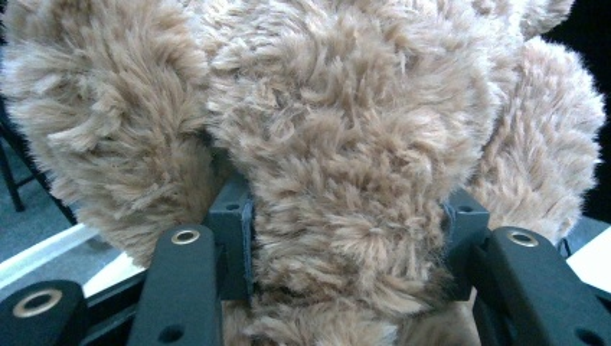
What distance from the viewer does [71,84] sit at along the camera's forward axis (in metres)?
0.08

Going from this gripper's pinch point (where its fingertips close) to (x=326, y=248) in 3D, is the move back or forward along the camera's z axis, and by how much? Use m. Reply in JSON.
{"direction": "back", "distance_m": 0.033}

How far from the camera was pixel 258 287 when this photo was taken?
84 mm

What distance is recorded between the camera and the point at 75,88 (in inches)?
3.16

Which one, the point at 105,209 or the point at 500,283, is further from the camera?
the point at 105,209

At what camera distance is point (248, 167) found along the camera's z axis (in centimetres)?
8.1

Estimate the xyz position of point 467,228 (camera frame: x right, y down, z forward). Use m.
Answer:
(0.039, 0.013, 0.076)

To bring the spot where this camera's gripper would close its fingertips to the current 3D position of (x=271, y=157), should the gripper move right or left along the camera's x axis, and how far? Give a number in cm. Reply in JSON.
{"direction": "left", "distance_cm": 1.8}

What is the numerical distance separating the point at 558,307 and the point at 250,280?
0.07m

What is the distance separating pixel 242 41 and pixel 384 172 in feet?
0.16

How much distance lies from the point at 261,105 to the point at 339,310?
0.06 m

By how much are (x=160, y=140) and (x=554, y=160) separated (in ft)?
0.37

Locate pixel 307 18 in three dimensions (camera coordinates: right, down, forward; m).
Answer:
(0.001, -0.037, 0.075)

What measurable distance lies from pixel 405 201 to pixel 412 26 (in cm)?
4.3

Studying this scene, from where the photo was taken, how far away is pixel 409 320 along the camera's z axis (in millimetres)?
81

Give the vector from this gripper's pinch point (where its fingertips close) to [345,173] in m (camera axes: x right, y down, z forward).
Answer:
(0.000, -0.007, -0.035)

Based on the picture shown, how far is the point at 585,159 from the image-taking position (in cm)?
9.0

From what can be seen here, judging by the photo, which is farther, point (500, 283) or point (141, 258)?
point (141, 258)

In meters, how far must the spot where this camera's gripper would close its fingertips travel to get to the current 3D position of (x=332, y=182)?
0.04

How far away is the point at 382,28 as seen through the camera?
75mm

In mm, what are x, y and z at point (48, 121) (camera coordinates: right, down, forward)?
(-67, -13, 81)

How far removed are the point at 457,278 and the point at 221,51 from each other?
0.278ft

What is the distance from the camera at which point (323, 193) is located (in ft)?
0.26

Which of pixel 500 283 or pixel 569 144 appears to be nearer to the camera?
pixel 500 283

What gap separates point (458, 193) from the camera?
0.270 ft
